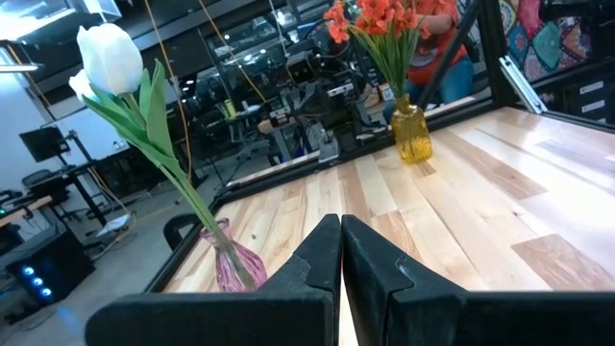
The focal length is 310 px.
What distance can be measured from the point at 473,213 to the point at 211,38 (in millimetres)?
4959

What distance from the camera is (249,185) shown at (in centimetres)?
84.2

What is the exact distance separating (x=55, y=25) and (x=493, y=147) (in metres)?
4.800

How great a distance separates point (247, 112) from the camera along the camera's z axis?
445.2 centimetres

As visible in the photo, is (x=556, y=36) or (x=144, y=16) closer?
(x=556, y=36)

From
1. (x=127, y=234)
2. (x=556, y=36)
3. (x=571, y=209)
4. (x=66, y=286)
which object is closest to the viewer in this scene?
(x=571, y=209)

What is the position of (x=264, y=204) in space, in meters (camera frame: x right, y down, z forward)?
(-0.103, 0.063, 0.698)

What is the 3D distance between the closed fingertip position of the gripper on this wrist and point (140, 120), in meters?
0.218

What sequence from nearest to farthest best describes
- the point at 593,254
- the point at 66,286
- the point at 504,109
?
the point at 593,254
the point at 504,109
the point at 66,286

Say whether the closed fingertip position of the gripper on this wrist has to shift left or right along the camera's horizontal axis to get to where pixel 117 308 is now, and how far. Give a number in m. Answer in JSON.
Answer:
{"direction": "left", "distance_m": 0.032}

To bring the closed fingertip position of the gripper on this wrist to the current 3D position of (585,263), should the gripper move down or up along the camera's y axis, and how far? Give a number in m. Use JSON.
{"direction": "down", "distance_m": 0.059}

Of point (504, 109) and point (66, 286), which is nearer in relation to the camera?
point (504, 109)

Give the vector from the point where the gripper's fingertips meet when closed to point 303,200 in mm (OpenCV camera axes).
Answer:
(-26, 31, 529)

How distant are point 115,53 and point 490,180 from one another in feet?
1.545

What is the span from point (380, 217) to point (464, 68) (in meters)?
2.005

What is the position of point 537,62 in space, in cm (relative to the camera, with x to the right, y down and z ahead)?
(197.8, -98.7, 268.4)

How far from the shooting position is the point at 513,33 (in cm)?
293.4

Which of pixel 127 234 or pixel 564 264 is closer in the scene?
pixel 564 264

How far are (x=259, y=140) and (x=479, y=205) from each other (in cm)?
482.9

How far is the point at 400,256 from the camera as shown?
0.074 meters

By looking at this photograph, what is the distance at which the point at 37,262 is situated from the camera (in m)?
2.729

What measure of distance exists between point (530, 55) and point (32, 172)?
225.77 inches

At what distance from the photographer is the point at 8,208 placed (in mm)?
3095

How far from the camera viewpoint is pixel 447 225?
39.4cm

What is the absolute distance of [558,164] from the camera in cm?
42.2

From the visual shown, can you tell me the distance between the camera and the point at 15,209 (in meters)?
2.941

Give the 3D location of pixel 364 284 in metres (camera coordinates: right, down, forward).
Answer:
(0.013, 0.026, 0.074)
